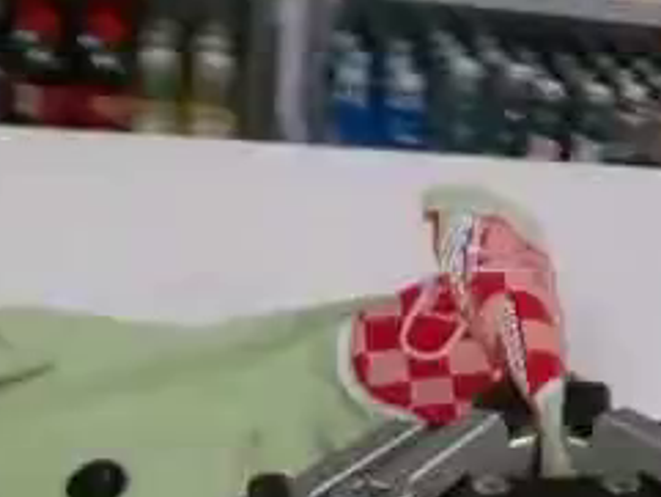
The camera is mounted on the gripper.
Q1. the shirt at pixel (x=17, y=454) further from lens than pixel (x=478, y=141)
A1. no

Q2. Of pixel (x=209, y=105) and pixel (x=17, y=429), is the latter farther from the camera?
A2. no

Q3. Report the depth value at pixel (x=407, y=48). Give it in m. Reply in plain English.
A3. 1.379 m from the camera.

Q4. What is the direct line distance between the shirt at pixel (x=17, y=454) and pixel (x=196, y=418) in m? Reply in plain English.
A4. About 0.054 m.

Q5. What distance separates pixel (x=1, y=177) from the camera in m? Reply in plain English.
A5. Pixel (x=1, y=177) sits about 0.449 m away.

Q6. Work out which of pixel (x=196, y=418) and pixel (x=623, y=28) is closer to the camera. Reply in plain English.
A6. The closer one is pixel (x=196, y=418).

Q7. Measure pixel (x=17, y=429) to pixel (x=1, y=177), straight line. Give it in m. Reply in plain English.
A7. Just about 0.172 m.

